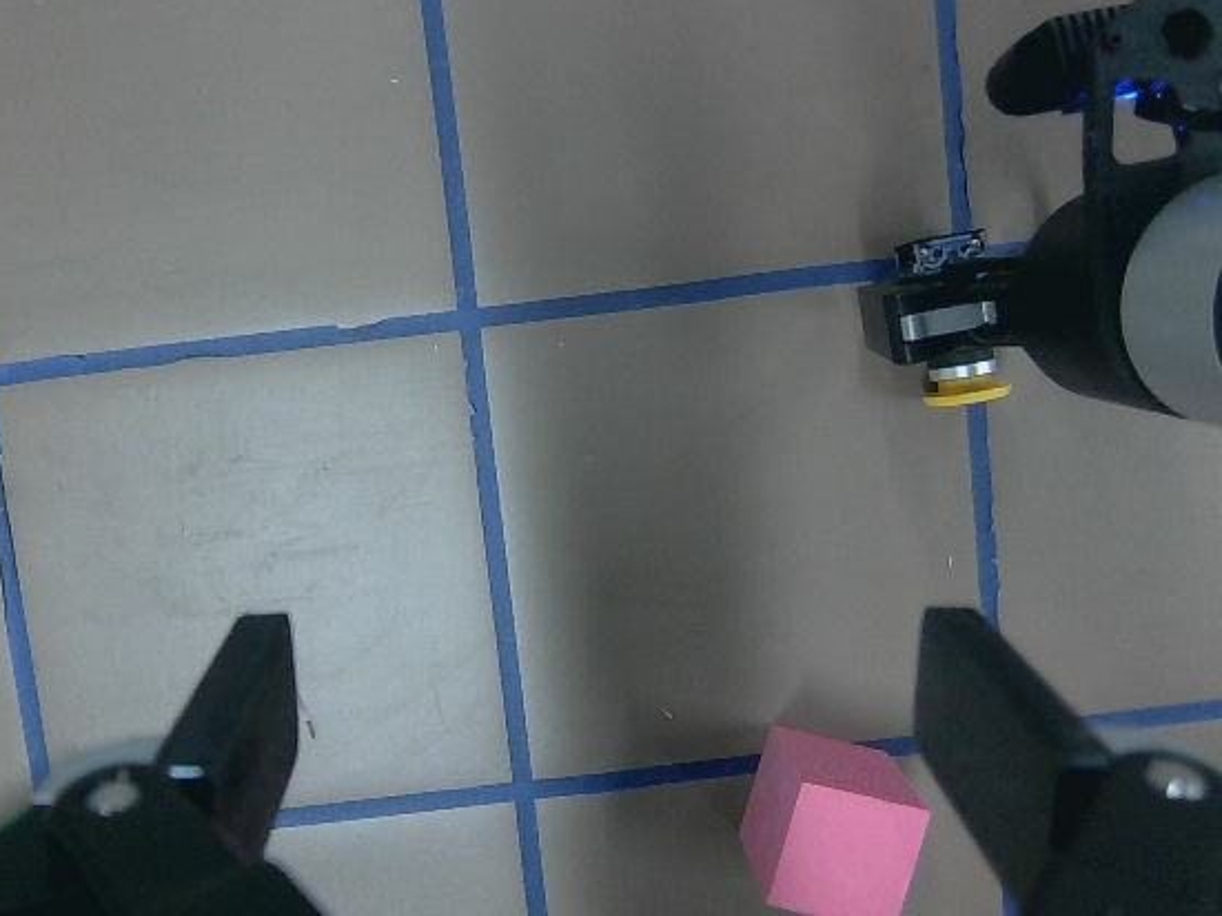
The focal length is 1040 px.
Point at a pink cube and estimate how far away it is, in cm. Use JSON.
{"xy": [834, 817], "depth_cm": 45.3}
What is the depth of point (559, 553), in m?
0.506
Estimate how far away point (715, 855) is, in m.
0.518
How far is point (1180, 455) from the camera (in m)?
0.503
